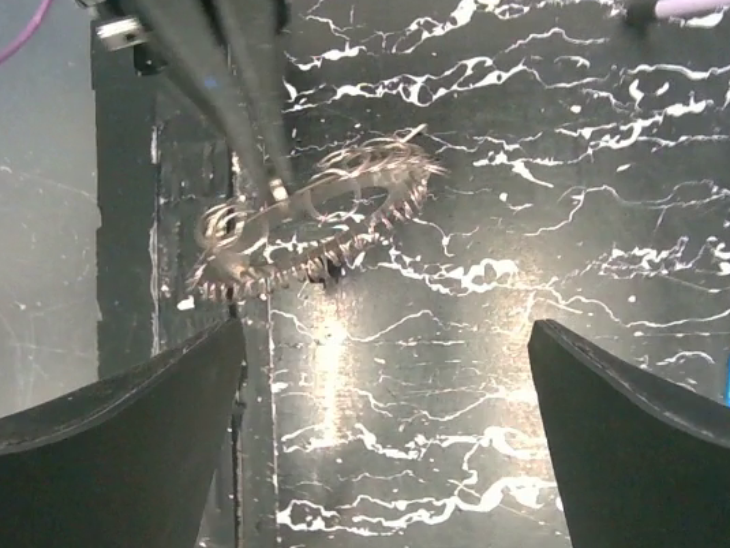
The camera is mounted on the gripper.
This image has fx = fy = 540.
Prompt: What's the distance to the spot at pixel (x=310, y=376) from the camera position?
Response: 17.4in

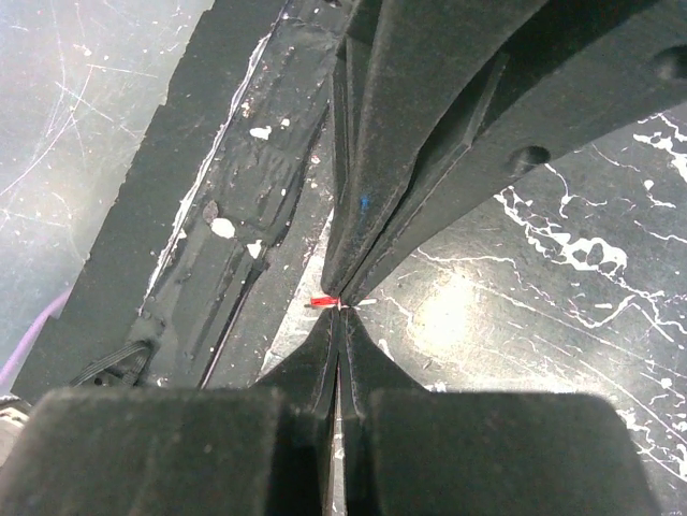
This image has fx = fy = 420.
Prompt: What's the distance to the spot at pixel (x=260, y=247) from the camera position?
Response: 12.3in

